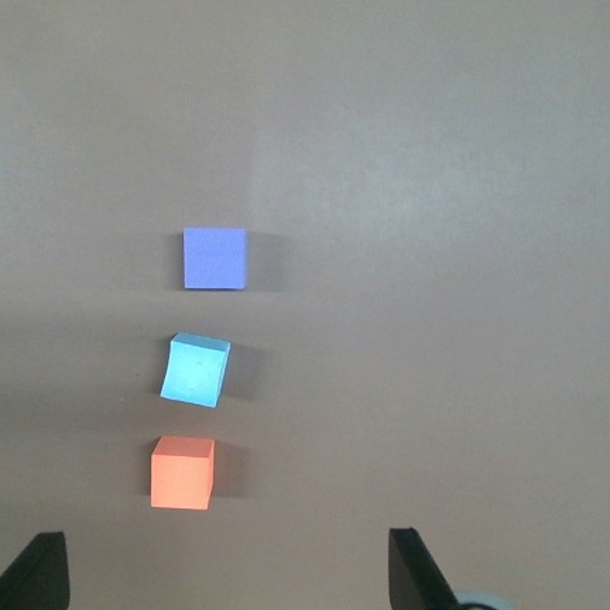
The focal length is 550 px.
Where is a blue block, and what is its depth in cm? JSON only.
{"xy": [196, 366], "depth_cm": 56.4}
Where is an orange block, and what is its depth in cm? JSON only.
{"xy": [181, 459], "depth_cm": 58.5}
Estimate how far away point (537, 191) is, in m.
0.58
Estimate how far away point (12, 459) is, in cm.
65.1
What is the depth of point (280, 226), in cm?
59.5
